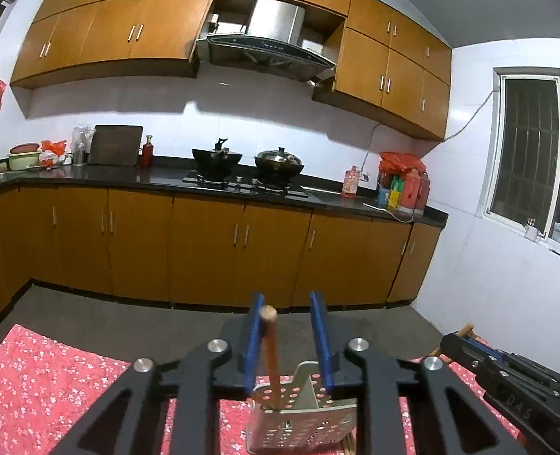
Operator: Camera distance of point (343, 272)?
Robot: Roughly 1.55 meters
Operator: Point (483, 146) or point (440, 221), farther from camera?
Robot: Point (440, 221)
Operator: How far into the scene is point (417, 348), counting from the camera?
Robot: Roughly 1.33 meters
